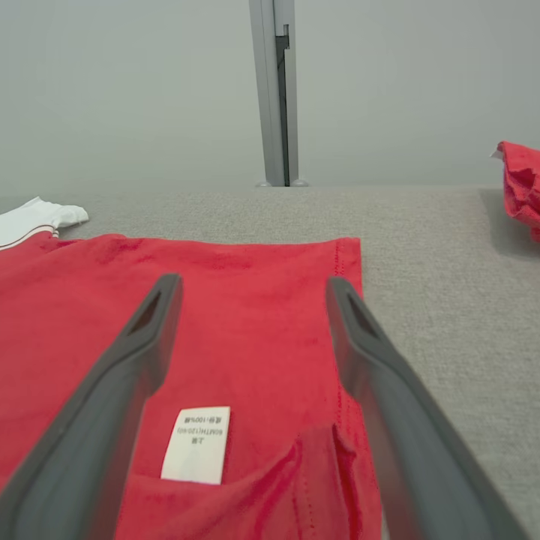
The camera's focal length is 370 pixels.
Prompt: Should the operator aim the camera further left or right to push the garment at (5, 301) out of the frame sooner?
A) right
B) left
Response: A) right

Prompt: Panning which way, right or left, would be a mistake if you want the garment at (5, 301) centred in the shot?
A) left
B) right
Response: B) right

